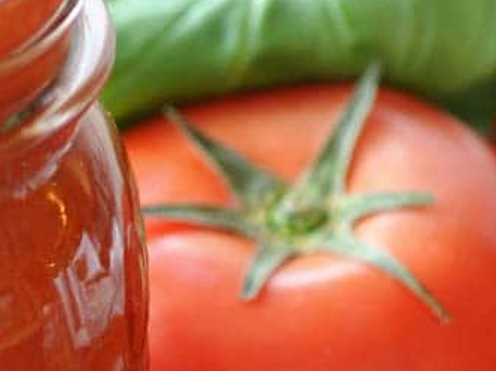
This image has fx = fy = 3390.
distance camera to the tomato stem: 18.9 inches.
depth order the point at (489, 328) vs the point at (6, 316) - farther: The point at (489, 328).
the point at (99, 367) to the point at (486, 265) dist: 3.7 inches.
